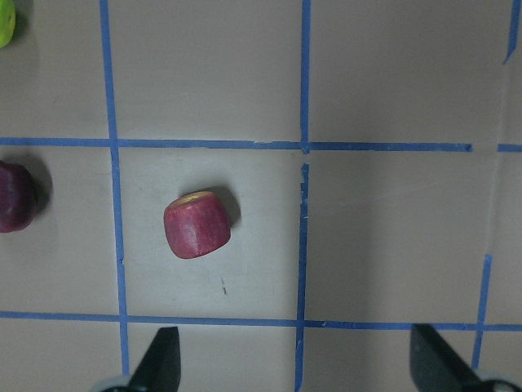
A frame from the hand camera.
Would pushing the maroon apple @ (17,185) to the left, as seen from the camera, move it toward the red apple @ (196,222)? no
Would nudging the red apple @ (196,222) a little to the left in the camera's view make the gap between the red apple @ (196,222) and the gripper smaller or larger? larger
